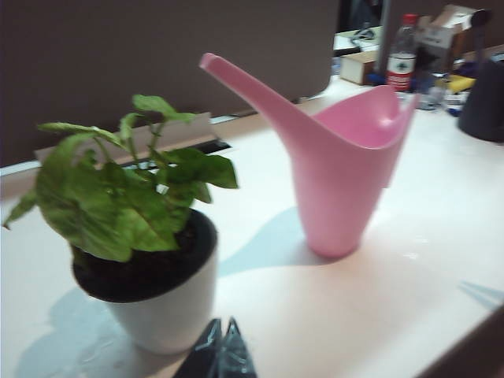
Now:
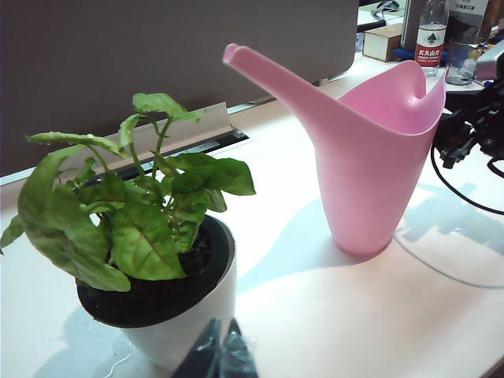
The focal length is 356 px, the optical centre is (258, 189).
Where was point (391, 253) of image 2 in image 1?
[359, 256]
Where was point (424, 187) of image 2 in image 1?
[389, 197]
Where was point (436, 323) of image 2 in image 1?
[395, 315]
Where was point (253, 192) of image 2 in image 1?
[237, 186]
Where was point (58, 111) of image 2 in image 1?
[48, 112]
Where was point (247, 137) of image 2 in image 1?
[229, 146]
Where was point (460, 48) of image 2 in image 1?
[427, 76]
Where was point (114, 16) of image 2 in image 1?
[109, 26]
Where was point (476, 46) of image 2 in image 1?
[441, 76]
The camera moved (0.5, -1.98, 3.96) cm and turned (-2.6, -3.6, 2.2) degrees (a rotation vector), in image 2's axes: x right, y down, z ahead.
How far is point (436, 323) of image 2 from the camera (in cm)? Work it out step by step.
Same point in image 1: (395, 315)
Lens distortion: small
Corrected for the turn = (395, 315) rotated by (2.6, 3.6, -2.2) degrees = (424, 294)
Disparity in y = 294 - 323 = -29 px
Pixels from centre = 294 - 189 = 105 px
Depth = (focal length * move down - pixels from centre * move ahead) / disparity = (356 * (-1.98) - 105 * 3.96) / (-29) = (-704.88 - 415.8) / (-29) = -1120.68 / (-29) = 38.6 cm
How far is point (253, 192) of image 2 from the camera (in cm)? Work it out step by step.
Same point in image 1: (237, 186)
Lens distortion: small
Corrected for the turn = (237, 186) rotated by (2.6, 3.6, -2.2) degrees = (259, 170)
Disparity in y = 170 - 192 = -22 px
Pixels from centre = 170 - 189 = -19 px
Depth = (focal length * move down - pixels from centre * move ahead) / disparity = (356 * (-1.98) - (-19) * 3.96) / (-22) = (-704.88 - (-75.24)) / (-22) = -629.64 / (-22) = 28.6 cm
